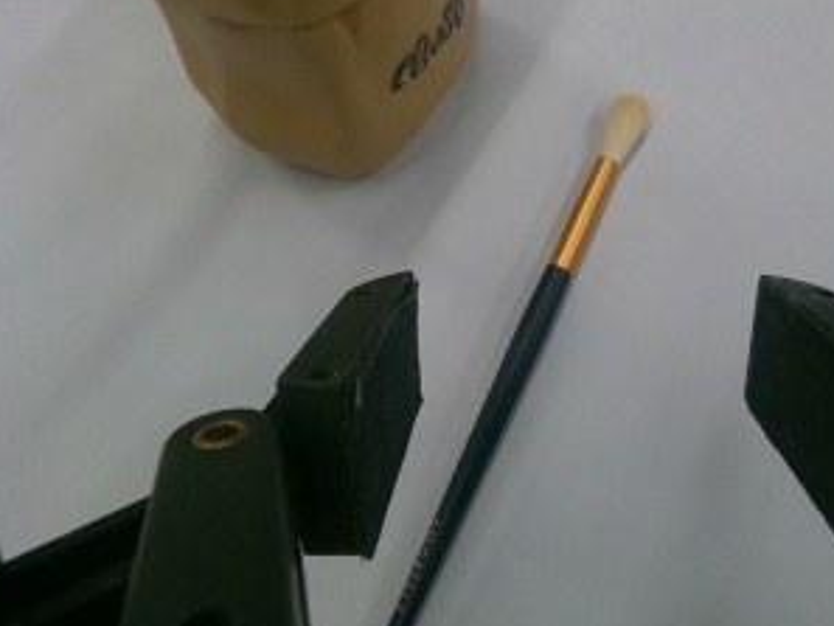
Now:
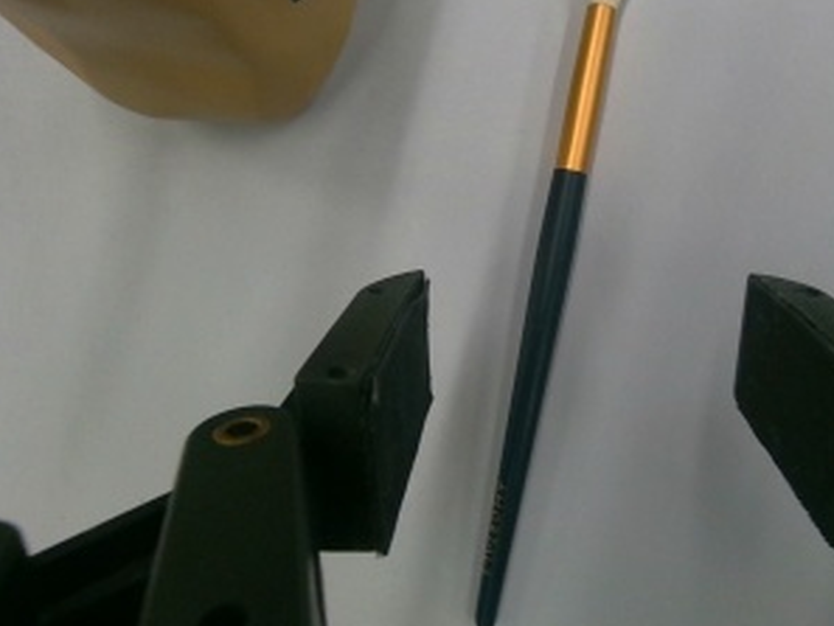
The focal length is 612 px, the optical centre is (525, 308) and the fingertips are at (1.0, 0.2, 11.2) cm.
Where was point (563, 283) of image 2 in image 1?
[537, 346]
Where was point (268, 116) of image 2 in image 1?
[340, 170]
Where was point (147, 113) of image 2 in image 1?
[250, 142]
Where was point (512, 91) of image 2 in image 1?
[528, 203]
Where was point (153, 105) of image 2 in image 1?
[258, 136]
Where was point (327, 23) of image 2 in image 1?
[409, 115]
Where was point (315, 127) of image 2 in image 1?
[370, 193]
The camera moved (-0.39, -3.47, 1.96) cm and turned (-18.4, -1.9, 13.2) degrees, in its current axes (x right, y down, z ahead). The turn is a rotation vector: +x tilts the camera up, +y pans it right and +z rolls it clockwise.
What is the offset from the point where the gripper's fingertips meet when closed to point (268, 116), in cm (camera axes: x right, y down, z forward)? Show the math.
Same point in image 1: (340, 170)
Lens distortion: small
Without the rotation = (340, 170) rotated by (18.4, 1.9, -13.2) degrees = (287, -4)
Disparity in y = -4 - 116 = -120 px
Pixels from centre = -4 - 308 = -312 px
Depth = (focal length * move down - pixels from centre * move ahead) / disparity = (612 * (-3.47) - (-312) * 1.96) / (-120) = (-2123.64 - (-611.52)) / (-120) = -1512.12 / (-120) = 12.6 cm
Right of the camera = (x - centre x) * depth / focal length = (268 - 525) * 12.6 / 612 = -5.3 cm
Down from the camera = (y - centre y) * depth / focal length = (116 - 308) * 12.6 / 612 = -4.0 cm
From the fingertips = (right, down, depth) - fingertips = (-5.3, -4.0, 12.6) - (1.0, 0.2, 11.2) = (-6.3, -4.2, 1.4) cm
If I closed now, would that point be between the fingertips? no
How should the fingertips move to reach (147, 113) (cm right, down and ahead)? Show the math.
Same point in image 1: (250, 142)
Lens distortion: small
Without the rotation = (250, 142) rotated by (18.4, 1.9, -13.2) degrees = (181, -12)
Disparity in y = -12 - 113 = -125 px
Pixels from centre = -12 - 308 = -320 px
Depth = (focal length * move down - pixels from centre * move ahead) / disparity = (612 * (-3.47) - (-320) * 1.96) / (-125) = (-2123.64 - (-627.2)) / (-125) = -1496.44 / (-125) = 12.0 cm
Right of the camera = (x - centre x) * depth / focal length = (147 - 525) * 12.0 / 612 = -7.4 cm
Down from the camera = (y - centre y) * depth / focal length = (113 - 308) * 12.0 / 612 = -3.8 cm
From the fingertips = (right, down, depth) - fingertips = (-7.4, -3.8, 12.0) - (1.0, 0.2, 11.2) = (-8.4, -4.0, 0.8) cm
If I closed now, would that point be between the fingertips? no
